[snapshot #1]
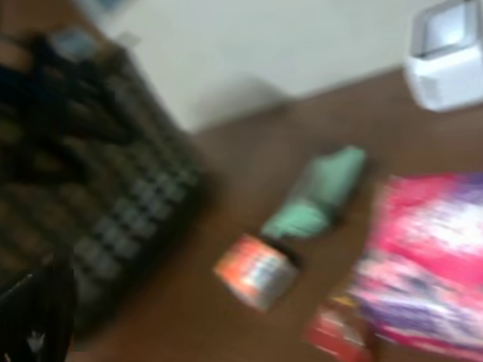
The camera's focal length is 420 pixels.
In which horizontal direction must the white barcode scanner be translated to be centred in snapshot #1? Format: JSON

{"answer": "left"}

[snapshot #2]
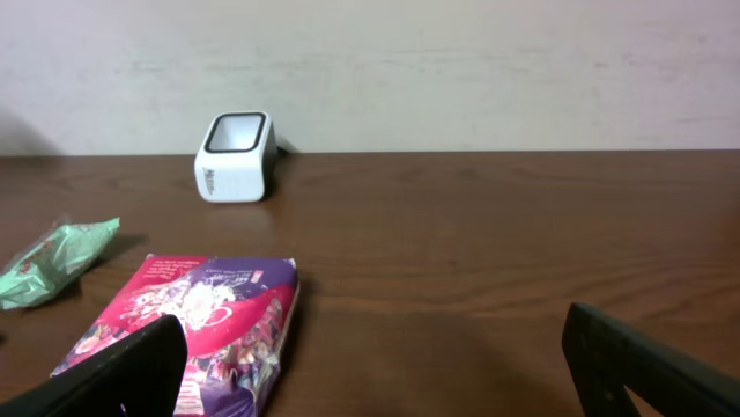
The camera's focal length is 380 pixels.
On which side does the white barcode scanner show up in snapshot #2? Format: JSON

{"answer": "left"}

